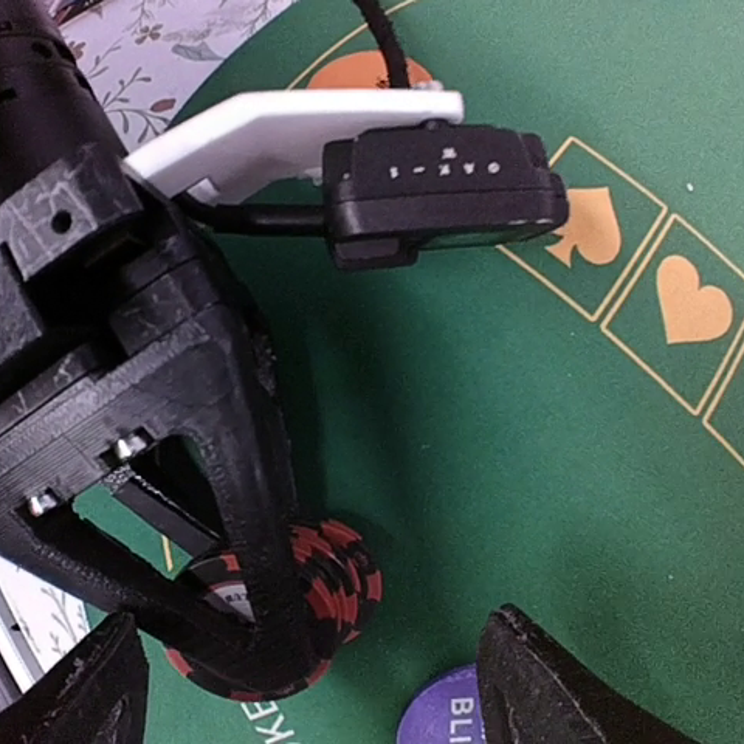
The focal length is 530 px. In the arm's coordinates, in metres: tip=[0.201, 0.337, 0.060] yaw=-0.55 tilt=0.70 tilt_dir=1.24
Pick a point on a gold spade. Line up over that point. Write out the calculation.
Gold spade: pixel (592, 231)
Spot straight below the gripper: (318, 631)
Gap right in the image ≈ 0.086 m
Gap up in the image ≈ 0.104 m
Image right, in the arm's axes = (cos(yaw), sin(yaw)) = (cos(-0.55), sin(-0.55)) = (0.853, -0.523)
Image up, in the arm's axes = (-sin(yaw), cos(yaw)) = (0.523, 0.853)
Move = gap right × image right + gap up × image up = 0.086 × (0.853, -0.523) + 0.104 × (0.523, 0.853) = (0.128, 0.044) m
Goal = tip + move = (0.201, 0.337) + (0.128, 0.044) = (0.329, 0.381) m
Distance to move = √(0.128² + 0.044²) = 0.135 m
Lined up before the move (within 0.02 m)? 0.135 ≥ 0.02, so no
